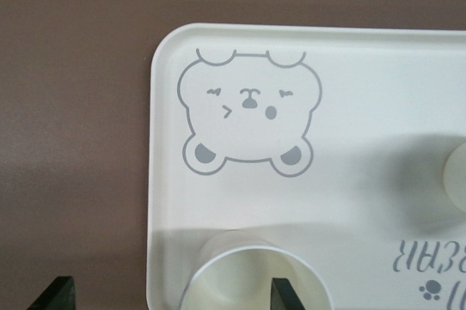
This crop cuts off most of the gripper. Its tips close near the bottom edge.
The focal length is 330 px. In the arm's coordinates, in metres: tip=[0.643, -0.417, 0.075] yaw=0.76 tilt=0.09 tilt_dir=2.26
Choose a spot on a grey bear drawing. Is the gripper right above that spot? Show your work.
Grey bear drawing: at (291, 156)
Spot straight below the gripper: (179, 255)
Offset right in the picture: about 0.083 m
Offset up in the picture: about 0.070 m
Picture right, in the arm's axes = (cos(yaw), sin(yaw)) = (cos(0.76), sin(0.76)) = (0.725, 0.689)
Picture up, in the arm's axes = (-sin(yaw), cos(yaw)) = (-0.689, 0.725)
Move = offset right * picture right + offset up * picture up = 0.083 * (0.725, 0.689) + 0.070 * (-0.689, 0.725) = (0.012, 0.108) m
New position = tip + move = (0.643, -0.417) + (0.012, 0.108) = (0.655, -0.309) m
Length of the move = sqrt(0.012^2 + 0.108^2) = 0.109 m
Lined up (within 0.02 m)? 0.109 >= 0.02, so no
